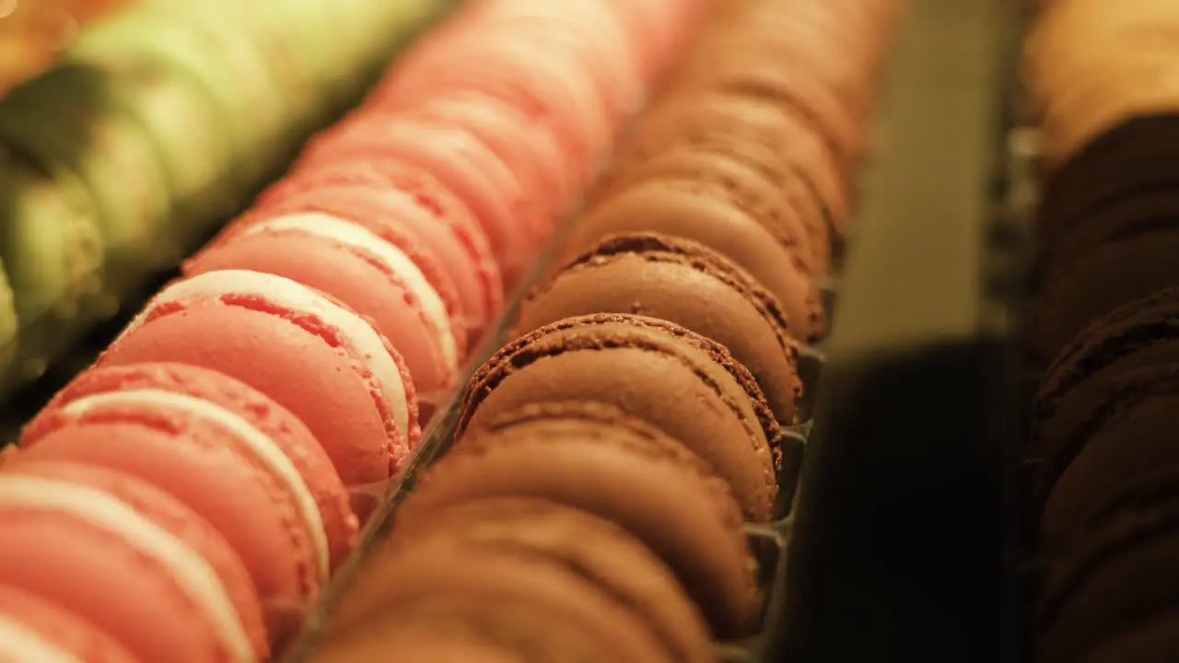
### i need the depth for the macaron shell @ column 614, row 494
Use cm.
21 cm

### how far is the macaron shell @ column 614, row 494 from the pink macaron @ column 213, row 467 in real life
Use cm.
6 cm

### Say the depth of the surface at column 211, row 312. Use cm.
25 cm

